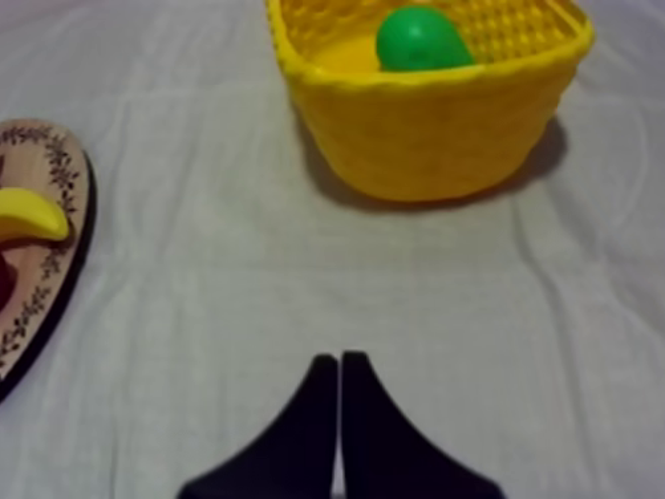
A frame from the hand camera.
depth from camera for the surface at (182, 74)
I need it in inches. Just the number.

16.8

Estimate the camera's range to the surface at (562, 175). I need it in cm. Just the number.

32.6

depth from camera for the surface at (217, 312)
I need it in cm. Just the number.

28.6

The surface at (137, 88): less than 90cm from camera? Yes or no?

Yes

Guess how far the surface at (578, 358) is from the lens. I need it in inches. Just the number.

9.9

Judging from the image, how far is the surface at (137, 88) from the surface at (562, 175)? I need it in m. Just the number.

0.358

